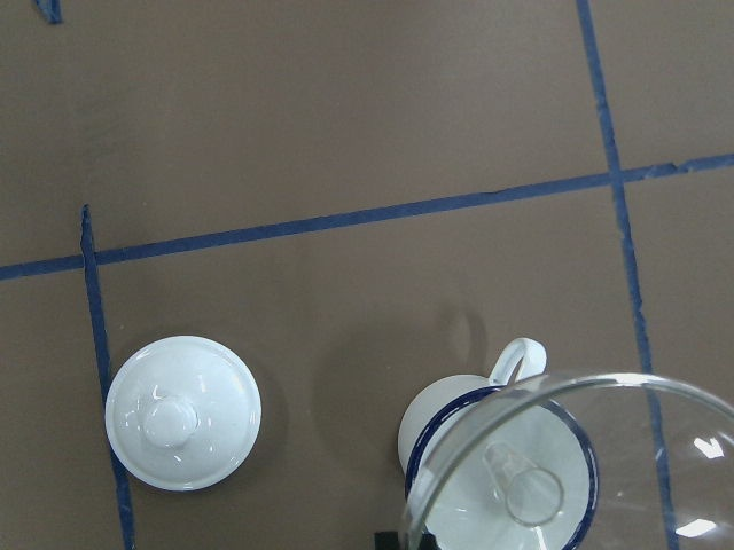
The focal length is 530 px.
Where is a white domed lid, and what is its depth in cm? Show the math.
Location: (181, 413)
Edges: (106, 413), (260, 413)
Apparent span = 260 - 106 = 154 px
Real span ~ 10.5 cm
Distance from the camera = focal length * real span / apparent span = 530 * 10.5 / 154 = 36.1 cm
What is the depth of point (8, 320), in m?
0.385
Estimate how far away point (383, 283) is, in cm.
39.9
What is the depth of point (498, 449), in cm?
22.1
